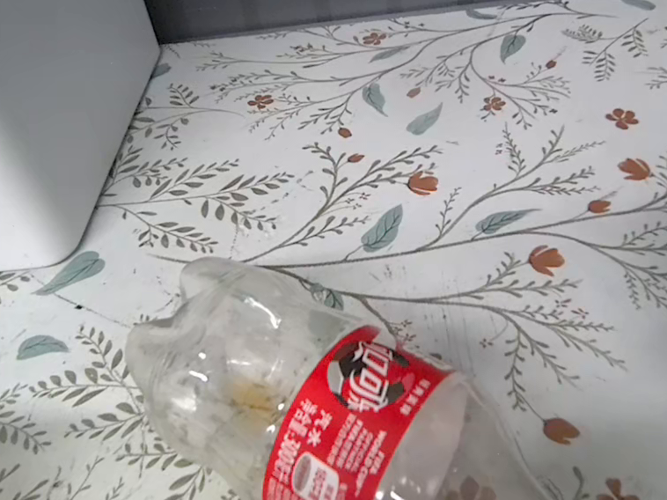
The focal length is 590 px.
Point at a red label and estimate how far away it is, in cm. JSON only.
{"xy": [362, 396], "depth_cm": 15.5}
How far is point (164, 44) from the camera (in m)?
0.431
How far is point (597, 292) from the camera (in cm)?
24.7
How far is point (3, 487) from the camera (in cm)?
21.1
